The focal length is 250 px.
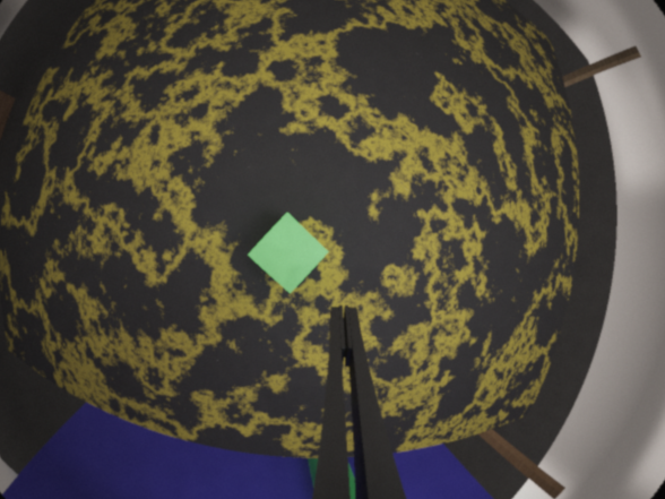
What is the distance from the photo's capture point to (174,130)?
0.200 m

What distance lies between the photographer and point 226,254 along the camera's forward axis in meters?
0.220

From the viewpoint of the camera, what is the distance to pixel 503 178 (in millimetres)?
286

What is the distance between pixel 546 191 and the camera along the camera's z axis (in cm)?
31.2

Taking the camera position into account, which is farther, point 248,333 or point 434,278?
point 434,278

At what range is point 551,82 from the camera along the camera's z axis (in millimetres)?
325

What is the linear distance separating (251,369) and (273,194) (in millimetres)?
175

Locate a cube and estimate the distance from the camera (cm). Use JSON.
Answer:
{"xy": [287, 252], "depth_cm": 18.9}

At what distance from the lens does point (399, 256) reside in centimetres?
25.6

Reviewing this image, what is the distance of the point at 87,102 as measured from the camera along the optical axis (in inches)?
6.56

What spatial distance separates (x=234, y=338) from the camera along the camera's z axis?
8.85 inches

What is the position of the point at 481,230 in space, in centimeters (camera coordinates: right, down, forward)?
(18.5, -2.4, 27.9)

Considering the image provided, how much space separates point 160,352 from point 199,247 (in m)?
0.124

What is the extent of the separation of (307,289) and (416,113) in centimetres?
22.8

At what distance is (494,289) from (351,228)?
0.713ft

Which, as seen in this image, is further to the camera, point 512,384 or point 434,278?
point 512,384

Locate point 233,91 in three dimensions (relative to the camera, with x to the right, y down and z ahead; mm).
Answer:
(-100, -161, 210)
